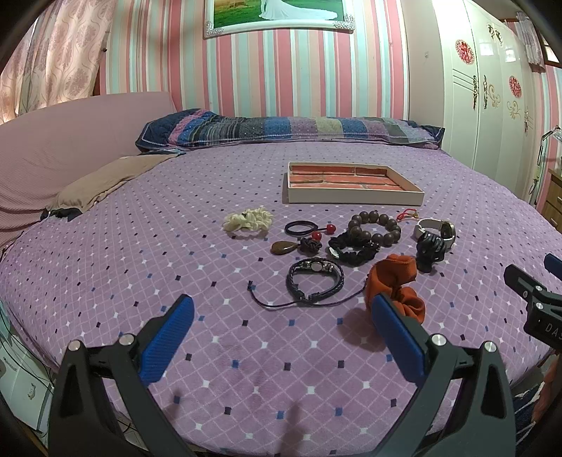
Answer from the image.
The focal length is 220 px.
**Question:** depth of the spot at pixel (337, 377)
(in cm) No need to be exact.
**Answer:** 16 centimetres

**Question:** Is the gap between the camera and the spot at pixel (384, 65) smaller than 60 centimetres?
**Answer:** Nope

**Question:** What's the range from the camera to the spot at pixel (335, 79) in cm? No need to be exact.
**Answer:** 152 centimetres

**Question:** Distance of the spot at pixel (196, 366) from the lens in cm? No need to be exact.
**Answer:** 17 centimetres

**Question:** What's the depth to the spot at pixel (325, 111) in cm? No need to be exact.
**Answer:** 169 centimetres

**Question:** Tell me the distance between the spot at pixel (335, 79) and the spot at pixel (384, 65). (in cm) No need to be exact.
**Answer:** 52 centimetres

